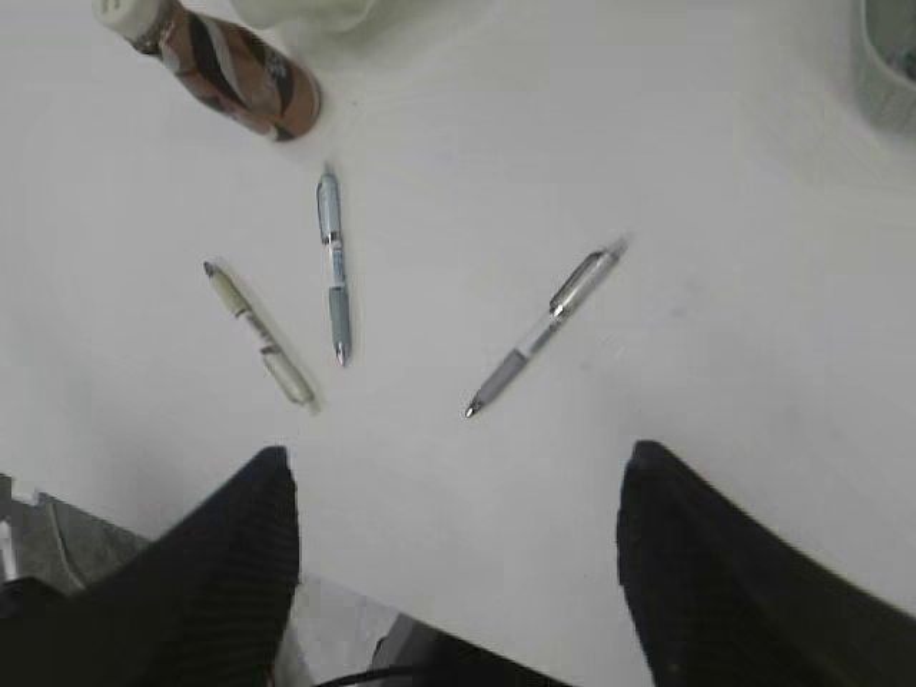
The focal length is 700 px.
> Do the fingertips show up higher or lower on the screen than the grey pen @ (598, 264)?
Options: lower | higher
lower
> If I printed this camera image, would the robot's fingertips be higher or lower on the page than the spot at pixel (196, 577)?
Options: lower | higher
higher
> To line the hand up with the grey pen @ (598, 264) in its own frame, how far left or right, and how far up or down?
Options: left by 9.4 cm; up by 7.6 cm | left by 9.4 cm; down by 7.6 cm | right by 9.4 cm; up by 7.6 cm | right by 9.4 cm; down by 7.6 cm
right by 9.4 cm; down by 7.6 cm
